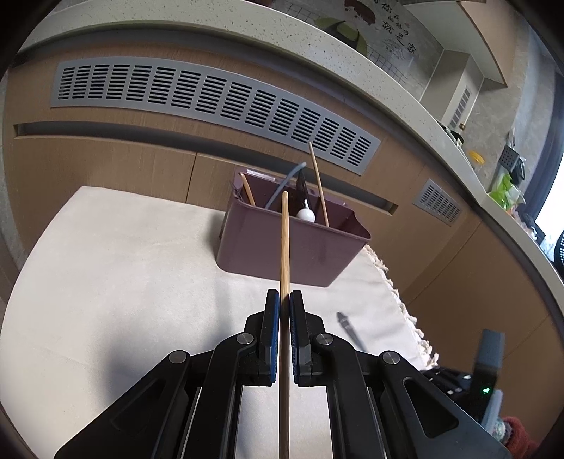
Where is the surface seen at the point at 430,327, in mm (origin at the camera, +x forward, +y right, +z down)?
(667, 592, 355)

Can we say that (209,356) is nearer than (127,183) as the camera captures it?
Yes

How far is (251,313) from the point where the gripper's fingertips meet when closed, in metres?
0.128

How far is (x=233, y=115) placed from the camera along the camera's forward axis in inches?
10.61

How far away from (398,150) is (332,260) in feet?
0.906

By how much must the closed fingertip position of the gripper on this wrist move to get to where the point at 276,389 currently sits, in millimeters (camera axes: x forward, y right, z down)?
(49, -6, 116)

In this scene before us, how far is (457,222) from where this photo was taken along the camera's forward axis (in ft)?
1.946

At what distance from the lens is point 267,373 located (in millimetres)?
67

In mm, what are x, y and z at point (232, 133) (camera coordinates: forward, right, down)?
(288, -74, -155)

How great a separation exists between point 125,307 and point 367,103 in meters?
0.443

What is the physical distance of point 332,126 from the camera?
312 millimetres

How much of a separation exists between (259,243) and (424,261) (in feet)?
2.376

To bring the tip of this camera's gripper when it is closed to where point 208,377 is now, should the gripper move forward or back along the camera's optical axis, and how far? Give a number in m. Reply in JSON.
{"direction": "back", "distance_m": 0.070}

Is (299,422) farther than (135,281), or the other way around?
(135,281)

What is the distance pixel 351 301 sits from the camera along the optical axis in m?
0.325

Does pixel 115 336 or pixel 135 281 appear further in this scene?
pixel 135 281

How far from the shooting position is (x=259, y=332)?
0.090m

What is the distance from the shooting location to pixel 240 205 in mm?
214

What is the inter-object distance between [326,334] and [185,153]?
0.317 meters

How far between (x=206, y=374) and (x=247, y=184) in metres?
0.231

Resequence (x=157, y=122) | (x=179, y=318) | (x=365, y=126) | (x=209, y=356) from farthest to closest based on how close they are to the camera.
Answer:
(x=365, y=126), (x=157, y=122), (x=179, y=318), (x=209, y=356)

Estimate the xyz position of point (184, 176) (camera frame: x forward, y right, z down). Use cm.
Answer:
(31.5, -15.9, -10.0)

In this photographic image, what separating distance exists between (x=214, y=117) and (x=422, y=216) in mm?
565

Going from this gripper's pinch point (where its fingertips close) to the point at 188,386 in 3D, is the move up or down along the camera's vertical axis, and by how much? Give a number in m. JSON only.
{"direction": "down", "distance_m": 0.022}

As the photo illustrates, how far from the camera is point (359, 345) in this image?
0.261 m

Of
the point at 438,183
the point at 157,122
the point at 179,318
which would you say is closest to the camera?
the point at 179,318

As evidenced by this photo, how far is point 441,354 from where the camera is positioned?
0.586 meters
